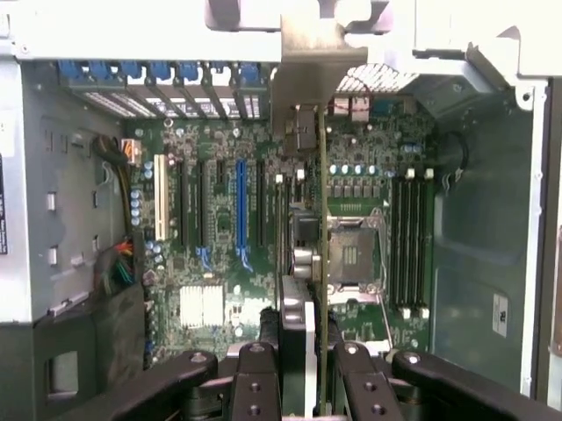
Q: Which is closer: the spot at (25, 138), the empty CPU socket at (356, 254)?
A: Pretty sure it's the spot at (25, 138).
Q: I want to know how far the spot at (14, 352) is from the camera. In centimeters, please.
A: Somewhere near 21.6 centimeters.
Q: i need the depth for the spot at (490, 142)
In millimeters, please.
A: Its depth is about 272 millimeters.
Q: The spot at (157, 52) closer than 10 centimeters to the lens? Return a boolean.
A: false
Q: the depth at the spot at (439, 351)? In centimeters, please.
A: Around 36.2 centimeters.
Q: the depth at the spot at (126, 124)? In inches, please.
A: Around 13.9 inches.
